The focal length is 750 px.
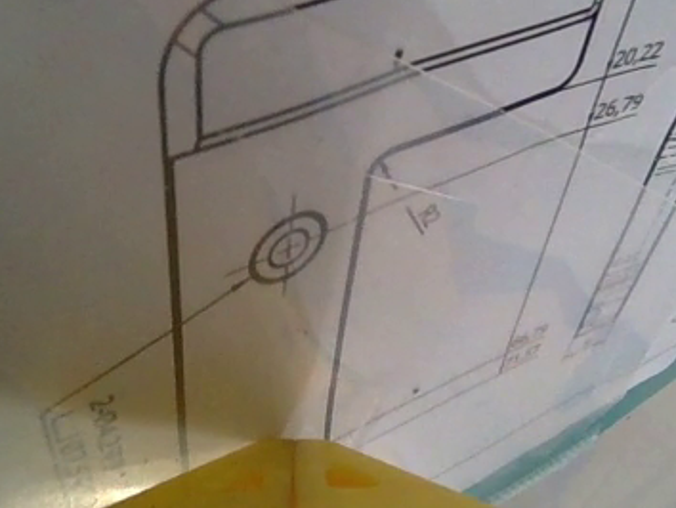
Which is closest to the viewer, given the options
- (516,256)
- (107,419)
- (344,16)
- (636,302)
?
(344,16)

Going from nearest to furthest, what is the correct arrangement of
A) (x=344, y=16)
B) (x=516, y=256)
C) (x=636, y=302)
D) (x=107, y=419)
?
(x=344, y=16) → (x=107, y=419) → (x=516, y=256) → (x=636, y=302)

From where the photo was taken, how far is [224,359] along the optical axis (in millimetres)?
91

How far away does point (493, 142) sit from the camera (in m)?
0.090

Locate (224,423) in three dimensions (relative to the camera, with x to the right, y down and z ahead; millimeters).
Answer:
(-15, 22, 100)

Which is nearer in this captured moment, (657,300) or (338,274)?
(338,274)

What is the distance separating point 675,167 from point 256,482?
0.273 feet

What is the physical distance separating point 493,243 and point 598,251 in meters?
0.030

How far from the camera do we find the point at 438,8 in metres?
0.071

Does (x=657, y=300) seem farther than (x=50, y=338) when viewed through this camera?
Yes

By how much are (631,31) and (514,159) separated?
0.020 metres

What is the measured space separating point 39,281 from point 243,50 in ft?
0.093

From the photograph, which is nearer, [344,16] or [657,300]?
[344,16]

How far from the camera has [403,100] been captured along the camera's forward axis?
0.253 ft

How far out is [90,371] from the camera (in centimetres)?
8.0

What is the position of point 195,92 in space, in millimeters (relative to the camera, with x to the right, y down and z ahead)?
(-12, -14, 63)

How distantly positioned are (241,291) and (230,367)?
13mm

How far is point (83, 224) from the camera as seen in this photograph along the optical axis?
6.6cm

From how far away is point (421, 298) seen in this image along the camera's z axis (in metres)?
0.105

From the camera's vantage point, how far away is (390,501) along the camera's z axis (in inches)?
2.99

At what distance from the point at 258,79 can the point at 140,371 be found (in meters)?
0.037

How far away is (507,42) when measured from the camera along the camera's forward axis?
80mm

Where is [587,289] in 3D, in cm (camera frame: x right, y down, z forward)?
(4.3, 0.6, 13.4)
